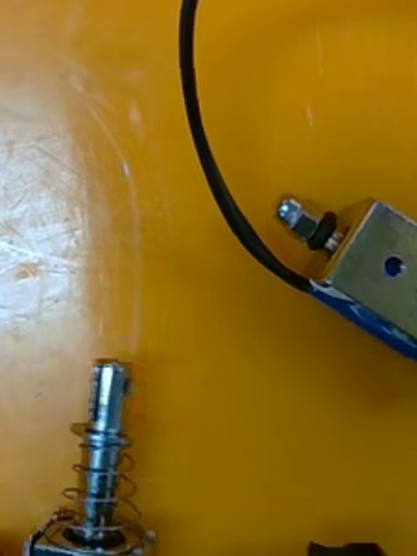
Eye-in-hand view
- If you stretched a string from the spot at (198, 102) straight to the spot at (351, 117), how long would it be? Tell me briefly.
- Roughly 2.3 cm in a straight line.
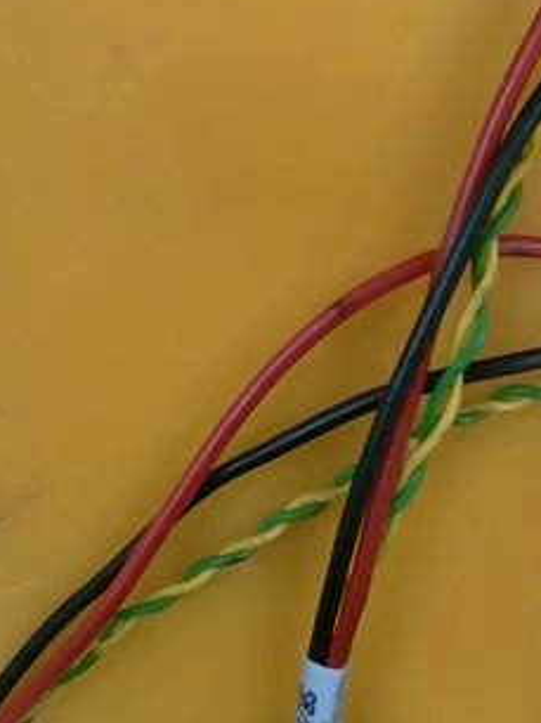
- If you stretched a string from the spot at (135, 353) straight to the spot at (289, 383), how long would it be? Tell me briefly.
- Roughly 1.5 cm in a straight line.
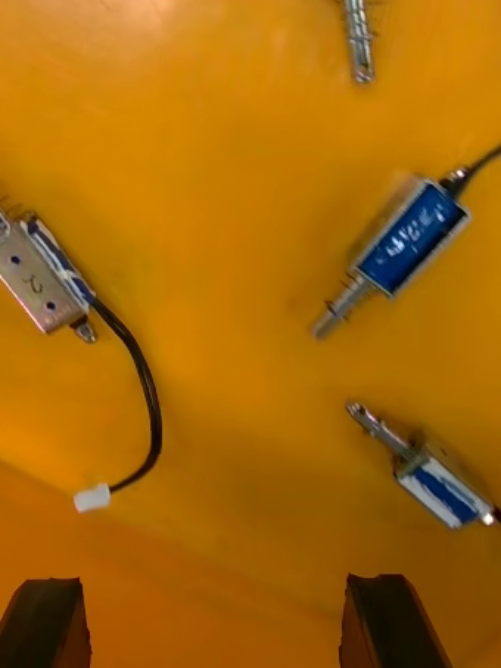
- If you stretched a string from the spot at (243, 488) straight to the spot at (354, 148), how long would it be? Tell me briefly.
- Roughly 11.3 cm in a straight line.
